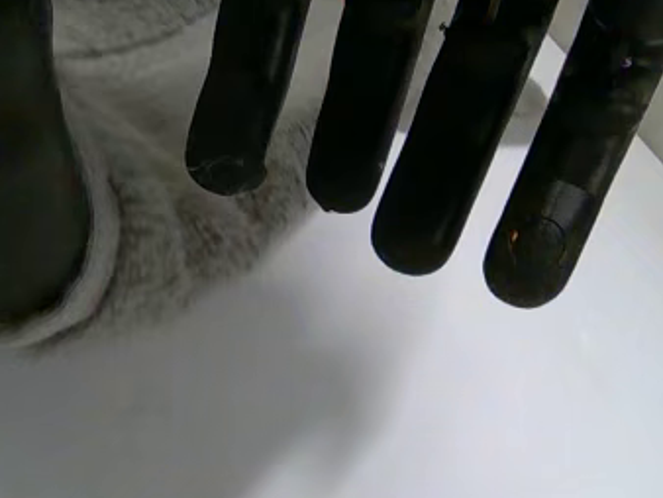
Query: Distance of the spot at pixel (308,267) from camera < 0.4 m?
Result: yes
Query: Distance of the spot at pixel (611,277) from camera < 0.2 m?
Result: no
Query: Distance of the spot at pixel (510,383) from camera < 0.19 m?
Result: no
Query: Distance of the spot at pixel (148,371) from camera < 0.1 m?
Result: no
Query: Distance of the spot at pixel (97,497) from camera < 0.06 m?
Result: no
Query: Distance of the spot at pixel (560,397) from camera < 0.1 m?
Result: no
